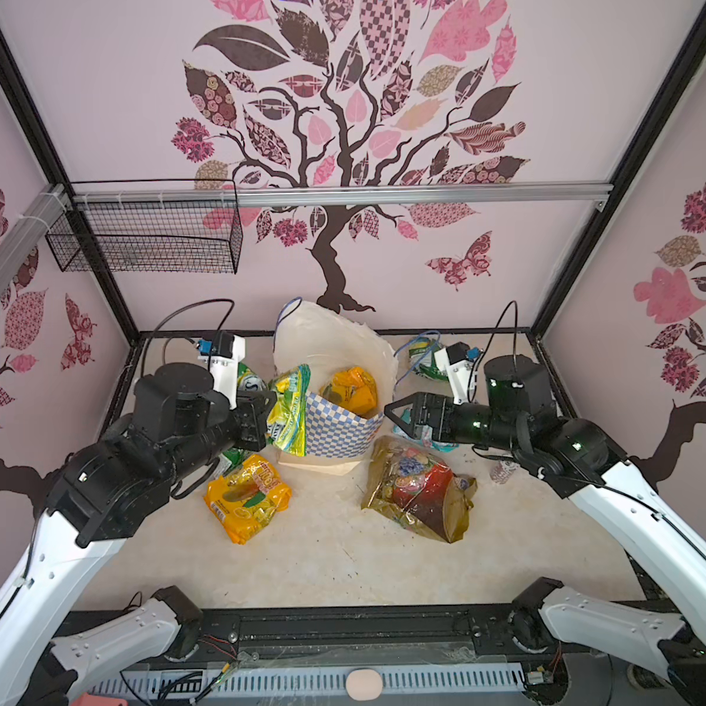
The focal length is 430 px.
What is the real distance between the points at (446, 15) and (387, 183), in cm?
30.1
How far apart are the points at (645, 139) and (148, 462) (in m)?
1.068
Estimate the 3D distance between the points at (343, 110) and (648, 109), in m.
0.584
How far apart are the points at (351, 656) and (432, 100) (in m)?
1.031
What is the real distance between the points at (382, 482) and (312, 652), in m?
0.326
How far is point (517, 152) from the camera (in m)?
0.890
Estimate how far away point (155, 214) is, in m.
0.942
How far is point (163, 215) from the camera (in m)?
0.948
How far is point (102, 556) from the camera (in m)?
0.395
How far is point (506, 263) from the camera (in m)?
1.136
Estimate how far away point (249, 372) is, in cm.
66.6
